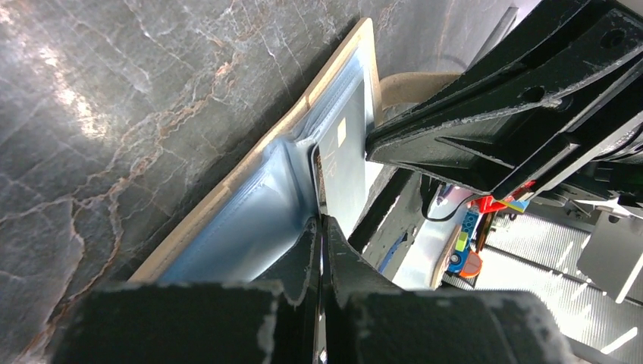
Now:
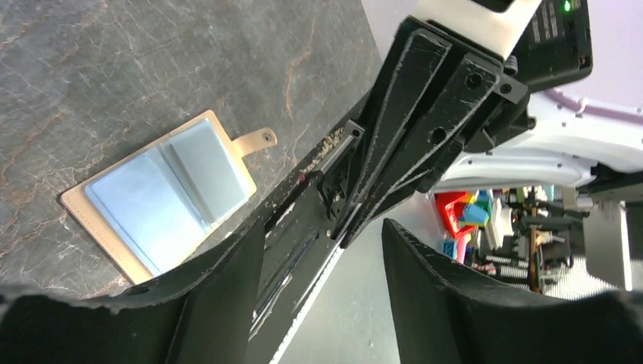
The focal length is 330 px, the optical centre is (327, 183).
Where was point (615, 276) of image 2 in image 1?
[608, 283]
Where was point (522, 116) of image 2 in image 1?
out of view
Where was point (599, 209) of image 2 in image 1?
[629, 221]
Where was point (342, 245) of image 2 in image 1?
moved
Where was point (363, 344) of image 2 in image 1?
hidden
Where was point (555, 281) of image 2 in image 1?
[495, 229]
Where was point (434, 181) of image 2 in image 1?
moved
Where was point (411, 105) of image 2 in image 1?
moved
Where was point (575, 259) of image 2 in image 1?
[523, 217]
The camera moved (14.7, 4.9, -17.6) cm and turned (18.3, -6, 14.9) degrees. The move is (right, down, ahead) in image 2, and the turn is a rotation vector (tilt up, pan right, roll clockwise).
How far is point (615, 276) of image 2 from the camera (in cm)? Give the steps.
In image 1: (608, 283)
Lens distortion: small
Corrected for the turn = (608, 283) rotated by (-18.3, 6, -14.9) degrees = (756, 326)
Shift in x = 756 − 615 = 141 px
Pixels from centre = 756 − 327 = 429 px
Depth = (focal length × move right − pixels from centre × move ahead) / shift = (330 × 14.7 − 429 × (-17.6)) / 141 = (4851 − (-7550.4)) / 141 = 12401.4 / 141 = 88.0 cm
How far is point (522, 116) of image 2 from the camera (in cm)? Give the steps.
In image 1: out of view, so can't triangulate
Depth ≈ 30.6 cm
